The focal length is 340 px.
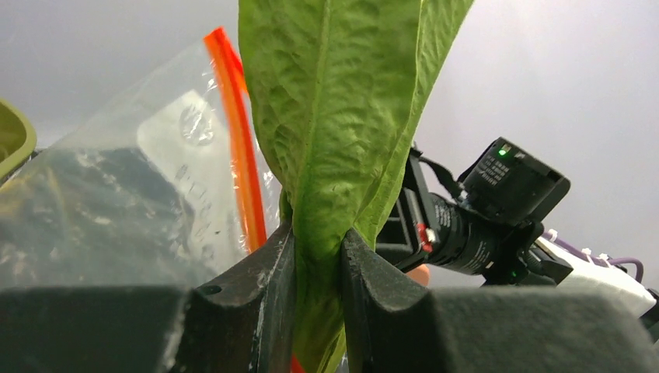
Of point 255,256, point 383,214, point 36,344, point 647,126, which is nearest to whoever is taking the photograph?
point 36,344

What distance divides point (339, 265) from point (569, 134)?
70.6 centimetres

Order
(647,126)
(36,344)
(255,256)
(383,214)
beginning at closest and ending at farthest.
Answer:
(36,344), (255,256), (383,214), (647,126)

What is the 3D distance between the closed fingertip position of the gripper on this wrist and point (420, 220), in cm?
9.9

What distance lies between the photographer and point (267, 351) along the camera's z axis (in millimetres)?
79

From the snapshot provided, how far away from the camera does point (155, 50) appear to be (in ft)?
2.127

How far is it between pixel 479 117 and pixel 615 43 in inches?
10.01

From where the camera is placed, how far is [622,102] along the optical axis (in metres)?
0.606

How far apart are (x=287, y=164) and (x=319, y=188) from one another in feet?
0.048

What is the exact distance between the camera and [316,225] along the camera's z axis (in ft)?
0.372

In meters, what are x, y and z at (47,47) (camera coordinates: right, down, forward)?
(-0.412, -0.212, 0.494)

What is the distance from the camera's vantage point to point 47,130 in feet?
1.921

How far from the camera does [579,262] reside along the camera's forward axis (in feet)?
1.120

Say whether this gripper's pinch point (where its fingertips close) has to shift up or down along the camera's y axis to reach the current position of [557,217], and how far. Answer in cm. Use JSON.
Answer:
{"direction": "down", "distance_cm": 3.6}

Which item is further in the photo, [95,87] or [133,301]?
[95,87]

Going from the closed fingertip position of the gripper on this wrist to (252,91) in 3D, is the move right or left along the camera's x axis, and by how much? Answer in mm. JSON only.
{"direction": "left", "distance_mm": 22}

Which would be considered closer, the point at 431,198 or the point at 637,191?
the point at 431,198

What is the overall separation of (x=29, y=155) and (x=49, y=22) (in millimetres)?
277

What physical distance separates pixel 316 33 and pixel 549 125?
707 millimetres

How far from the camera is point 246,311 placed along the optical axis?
61 mm

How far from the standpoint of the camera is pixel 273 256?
103 millimetres

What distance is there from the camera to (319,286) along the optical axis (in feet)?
0.406

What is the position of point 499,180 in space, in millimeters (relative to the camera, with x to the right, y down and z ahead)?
(137, -7, 260)

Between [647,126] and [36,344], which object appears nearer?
[36,344]

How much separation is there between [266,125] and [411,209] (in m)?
0.136

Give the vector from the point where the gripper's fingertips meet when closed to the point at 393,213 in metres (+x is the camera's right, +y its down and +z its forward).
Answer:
(0.049, -0.003, 0.076)

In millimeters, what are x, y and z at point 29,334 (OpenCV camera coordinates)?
(-28, 14, 31)
